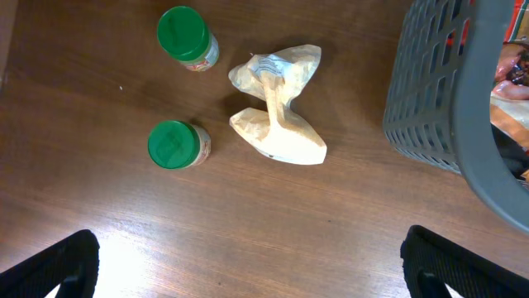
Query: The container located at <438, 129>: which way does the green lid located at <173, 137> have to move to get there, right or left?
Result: Right
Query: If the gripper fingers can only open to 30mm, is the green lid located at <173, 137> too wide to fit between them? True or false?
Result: True
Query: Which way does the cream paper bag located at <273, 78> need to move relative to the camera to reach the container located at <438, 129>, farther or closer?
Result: Closer
